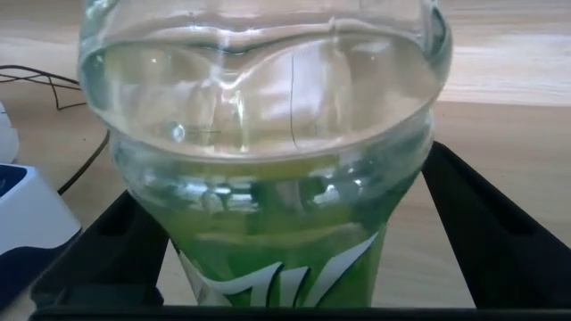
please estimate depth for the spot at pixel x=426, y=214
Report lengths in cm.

23.9 cm

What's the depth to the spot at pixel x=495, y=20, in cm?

32.5 cm

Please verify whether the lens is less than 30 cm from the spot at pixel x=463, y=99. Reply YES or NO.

NO

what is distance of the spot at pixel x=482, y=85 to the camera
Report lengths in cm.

36.6 cm

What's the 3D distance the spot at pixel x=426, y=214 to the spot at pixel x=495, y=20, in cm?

25.0 cm

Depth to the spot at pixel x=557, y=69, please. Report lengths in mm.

338 mm

